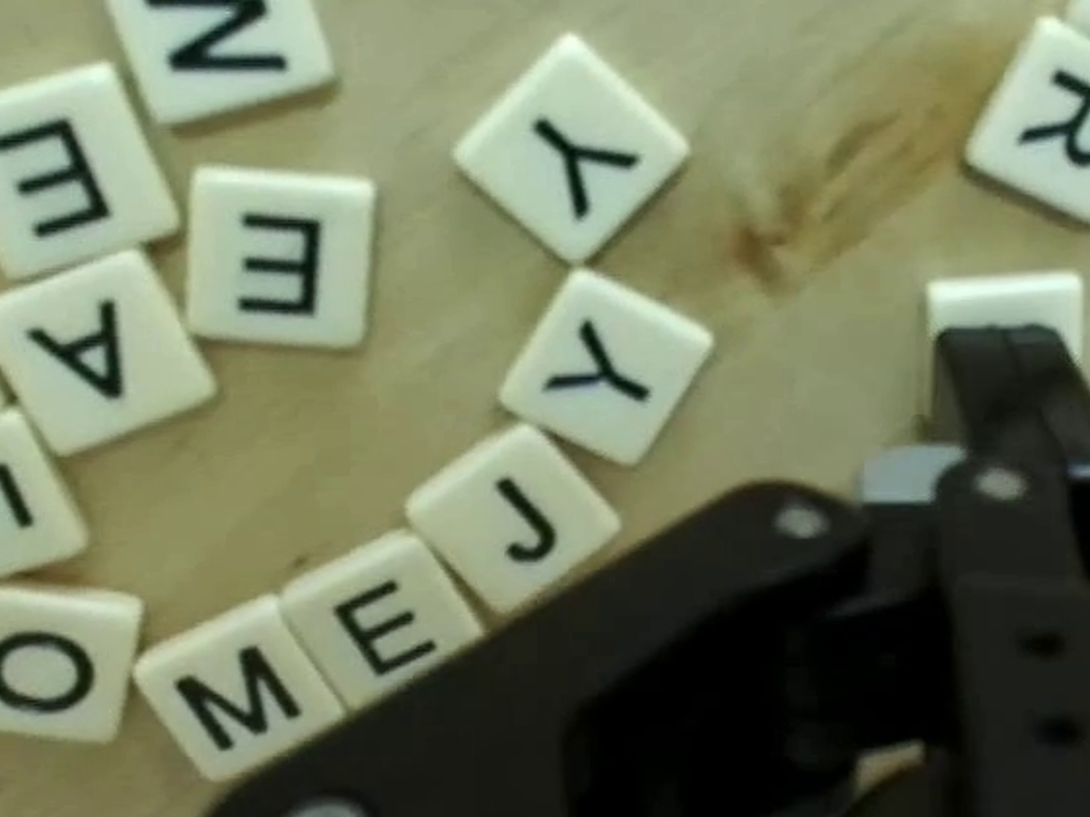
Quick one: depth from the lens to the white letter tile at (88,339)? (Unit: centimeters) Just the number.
15.2
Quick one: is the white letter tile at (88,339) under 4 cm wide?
Yes.
